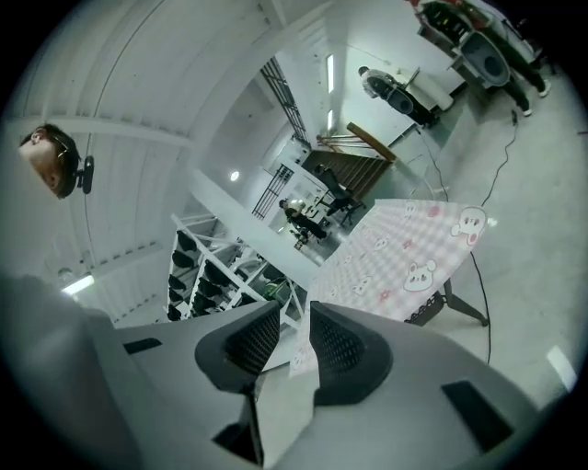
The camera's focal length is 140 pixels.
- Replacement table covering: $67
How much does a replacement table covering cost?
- A replacement table covering costs $67.
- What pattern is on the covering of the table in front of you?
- It has a pink and white checked pattern with white cartoon animals on it.
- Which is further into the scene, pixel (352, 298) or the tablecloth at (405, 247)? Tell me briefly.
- Pixel (352, 298), I'd say.
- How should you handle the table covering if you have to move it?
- Pinch an edge and pull gently.
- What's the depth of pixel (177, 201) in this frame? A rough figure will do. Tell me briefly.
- Roughly 68 inches from the viewpoint.
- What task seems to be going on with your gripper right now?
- No clear task is under way; the gripper is empty and pointed towards a covered table.
